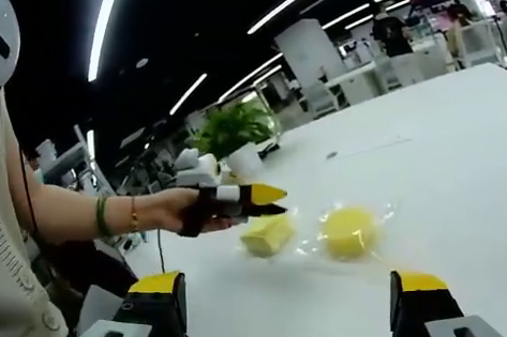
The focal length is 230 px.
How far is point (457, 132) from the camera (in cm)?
39.0
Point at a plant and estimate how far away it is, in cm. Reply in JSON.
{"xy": [236, 125], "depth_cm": 89.8}
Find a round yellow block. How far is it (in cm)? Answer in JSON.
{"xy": [351, 228], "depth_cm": 29.7}
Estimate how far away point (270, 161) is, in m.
1.018
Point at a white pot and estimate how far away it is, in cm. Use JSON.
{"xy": [245, 163], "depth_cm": 94.6}
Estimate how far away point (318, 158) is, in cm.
71.7
